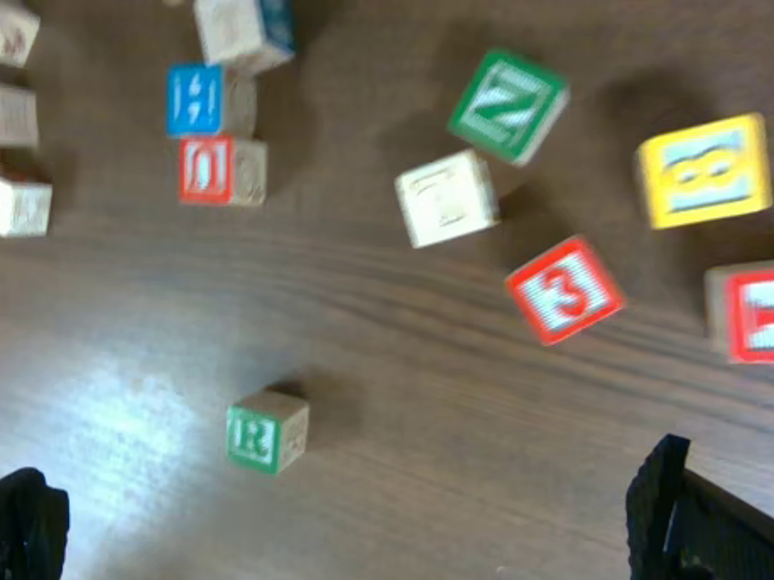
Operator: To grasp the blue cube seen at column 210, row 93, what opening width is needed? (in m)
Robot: Approximately 0.030 m
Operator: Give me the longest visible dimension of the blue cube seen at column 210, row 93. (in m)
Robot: Approximately 0.042 m
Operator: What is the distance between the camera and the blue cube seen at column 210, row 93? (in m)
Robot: Approximately 0.248 m
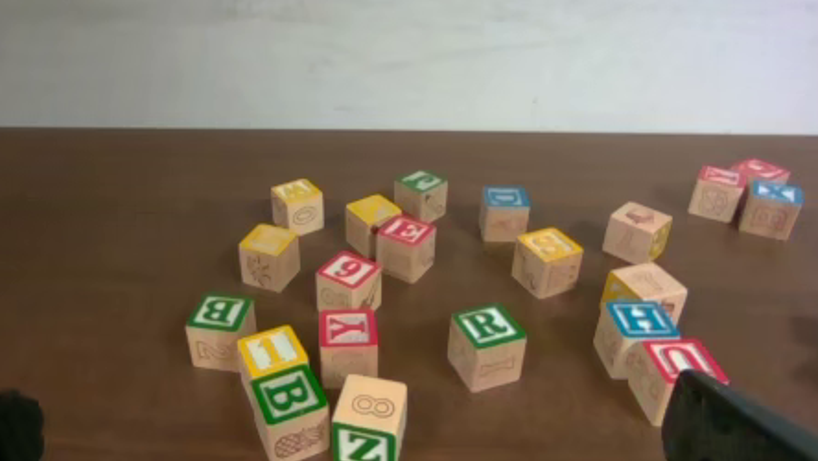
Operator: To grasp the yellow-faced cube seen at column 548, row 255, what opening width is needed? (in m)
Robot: Approximately 0.040 m
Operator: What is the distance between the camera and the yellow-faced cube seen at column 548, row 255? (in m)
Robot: Approximately 0.372 m
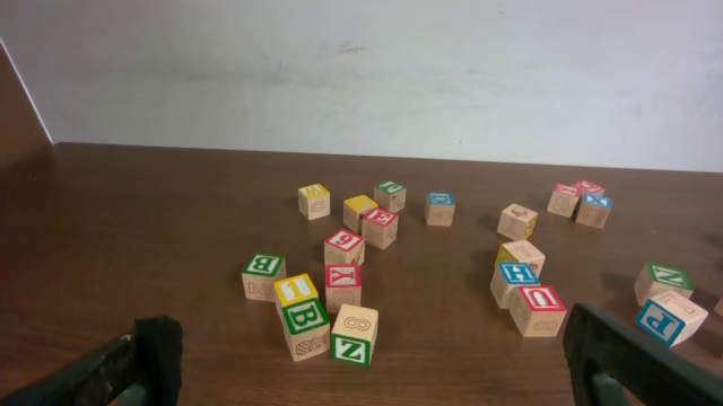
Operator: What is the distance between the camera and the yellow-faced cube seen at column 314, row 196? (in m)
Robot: Approximately 0.438 m
